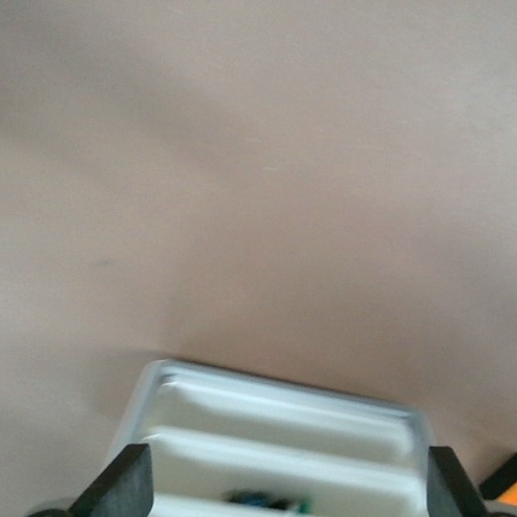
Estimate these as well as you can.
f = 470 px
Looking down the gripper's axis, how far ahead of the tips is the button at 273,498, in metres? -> about 0.258 metres
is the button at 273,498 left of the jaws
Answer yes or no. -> yes
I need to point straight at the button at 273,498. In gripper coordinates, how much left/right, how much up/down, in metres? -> left: 0.033 metres, then down: 0.150 metres
